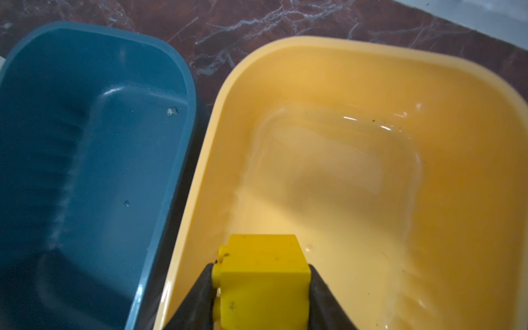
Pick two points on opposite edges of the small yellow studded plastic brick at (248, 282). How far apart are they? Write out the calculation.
Actual size ≈ 4.0 cm
Opposite edges: (212, 282), (310, 282)
Size in the image = 310 − 212 = 98 px
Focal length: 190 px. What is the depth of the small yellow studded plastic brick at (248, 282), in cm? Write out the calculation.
Depth = focal length × actual size / size in the image = 190 × 4.0 / 98 = 7.8 cm
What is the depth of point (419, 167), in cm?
14.4
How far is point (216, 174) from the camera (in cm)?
12.2
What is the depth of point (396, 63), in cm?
10.2
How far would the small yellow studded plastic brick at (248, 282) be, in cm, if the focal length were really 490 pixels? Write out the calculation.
Depth = focal length × actual size / size in the image = 490 × 4.0 / 98 = 20.0 cm
